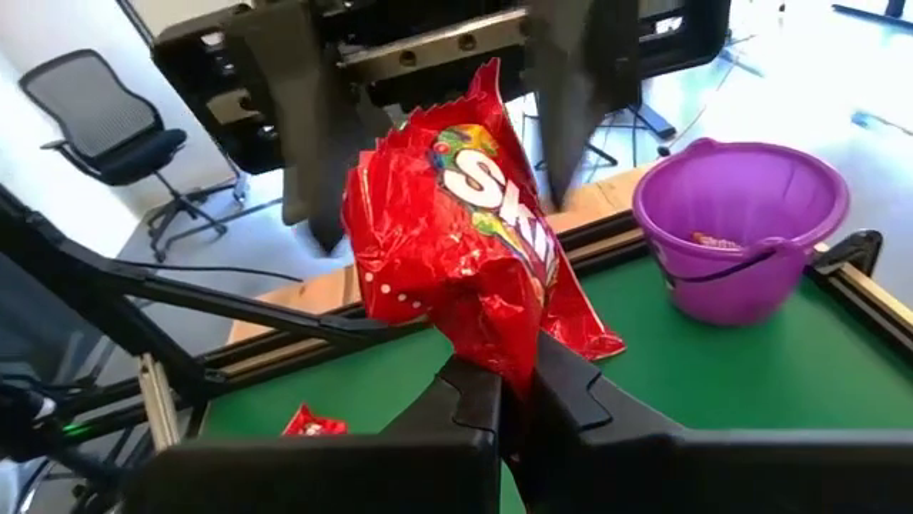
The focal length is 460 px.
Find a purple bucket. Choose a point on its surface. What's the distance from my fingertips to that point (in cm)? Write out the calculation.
Where the fingertips would meet: pixel (510, 335), depth ≈ 10.9 cm
Purple bucket: pixel (749, 193), depth ≈ 47.5 cm
Ahead = object depth - fingertip depth = 47.5 - 10.9 = 36.6 cm
Right of the fingertips ≈ 28.3 cm
Down from the fingertips ≈ -8.4 cm
Straight-line distance = √(ahead² + right² + down²) = √(36.6² + 28.3² + (-8.4)²) = 47.0 cm
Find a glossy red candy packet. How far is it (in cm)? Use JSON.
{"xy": [461, 261], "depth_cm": 7.9}
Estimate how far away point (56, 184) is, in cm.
250.5
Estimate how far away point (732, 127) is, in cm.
216.7
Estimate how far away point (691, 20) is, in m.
0.156
